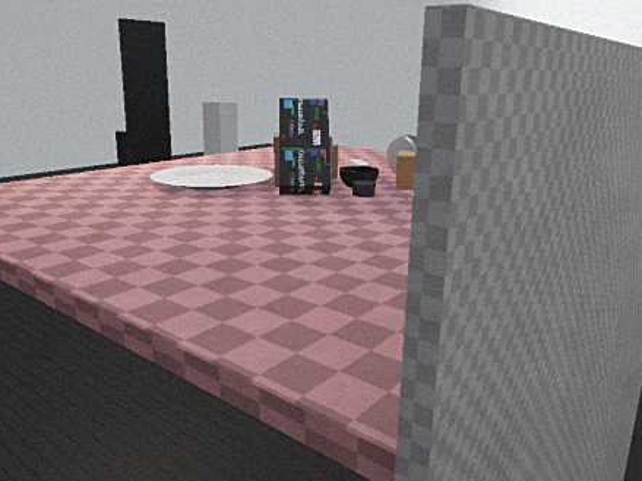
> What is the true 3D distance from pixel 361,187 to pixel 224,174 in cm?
32.0 cm.
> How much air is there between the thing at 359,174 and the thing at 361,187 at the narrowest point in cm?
2.1 cm.
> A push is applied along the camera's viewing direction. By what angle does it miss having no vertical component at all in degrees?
17°.
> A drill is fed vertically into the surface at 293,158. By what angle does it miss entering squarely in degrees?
52°.
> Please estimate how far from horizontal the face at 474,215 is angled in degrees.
90°.
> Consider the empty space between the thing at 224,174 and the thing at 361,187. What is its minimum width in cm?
16.6 cm.
